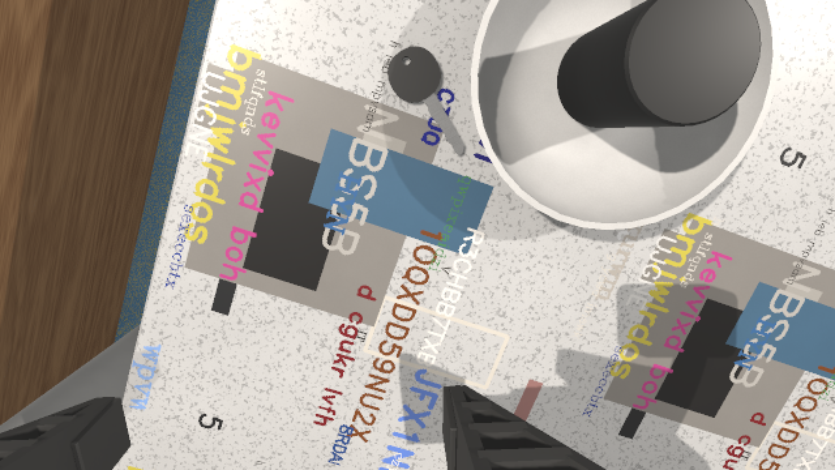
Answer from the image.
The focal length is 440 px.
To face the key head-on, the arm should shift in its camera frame up.
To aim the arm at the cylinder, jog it 119 millimetres right and 88 millimetres up.
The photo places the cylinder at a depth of 149 millimetres.
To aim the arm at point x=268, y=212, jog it 40 millimetres left and 22 millimetres up.
